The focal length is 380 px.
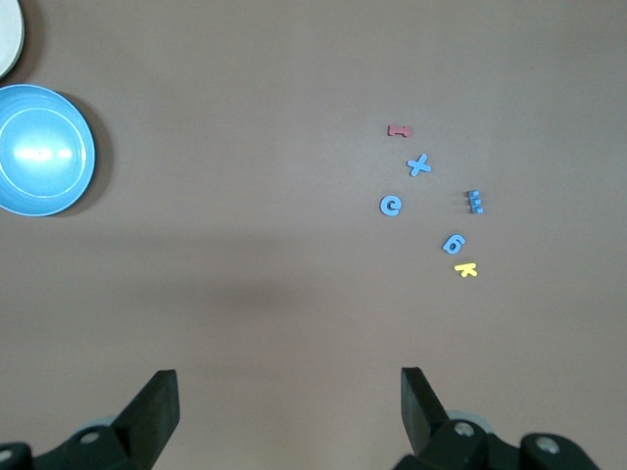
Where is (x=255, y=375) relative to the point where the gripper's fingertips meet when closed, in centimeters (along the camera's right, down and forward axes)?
(-9.2, 17.5, 47.5)

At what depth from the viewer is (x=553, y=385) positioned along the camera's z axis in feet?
2.07

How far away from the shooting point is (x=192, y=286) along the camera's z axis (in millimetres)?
621

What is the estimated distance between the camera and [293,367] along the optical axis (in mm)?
636

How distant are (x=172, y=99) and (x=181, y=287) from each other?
0.980 ft

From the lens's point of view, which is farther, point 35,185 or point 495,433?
point 495,433

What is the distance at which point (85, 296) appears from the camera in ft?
2.06

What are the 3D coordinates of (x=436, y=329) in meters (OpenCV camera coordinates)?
(0.199, 0.153, 0.623)

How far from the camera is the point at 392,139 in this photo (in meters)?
0.59

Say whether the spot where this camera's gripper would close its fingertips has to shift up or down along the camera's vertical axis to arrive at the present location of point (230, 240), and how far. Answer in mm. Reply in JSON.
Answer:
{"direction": "up", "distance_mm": 54}

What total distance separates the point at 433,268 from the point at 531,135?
10.07 inches

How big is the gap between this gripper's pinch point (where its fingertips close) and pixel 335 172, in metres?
0.46

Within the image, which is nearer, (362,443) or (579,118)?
(579,118)

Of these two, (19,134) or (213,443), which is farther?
(213,443)

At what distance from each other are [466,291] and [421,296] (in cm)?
7.4

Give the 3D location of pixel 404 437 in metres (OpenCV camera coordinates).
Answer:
(0.152, 0.346, 0.648)

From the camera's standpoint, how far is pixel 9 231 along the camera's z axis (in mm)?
616

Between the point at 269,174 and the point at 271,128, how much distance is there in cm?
7.1

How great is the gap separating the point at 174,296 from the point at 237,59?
0.39 m

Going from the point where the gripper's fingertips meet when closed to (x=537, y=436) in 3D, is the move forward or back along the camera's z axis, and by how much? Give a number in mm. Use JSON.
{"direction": "back", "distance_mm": 66}

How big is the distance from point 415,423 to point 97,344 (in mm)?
661

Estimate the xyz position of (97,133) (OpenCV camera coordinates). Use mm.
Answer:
(-344, -162, 592)

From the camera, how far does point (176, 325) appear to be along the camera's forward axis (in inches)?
24.81

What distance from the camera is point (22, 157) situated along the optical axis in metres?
0.59

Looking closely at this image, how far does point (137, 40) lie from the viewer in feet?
1.88
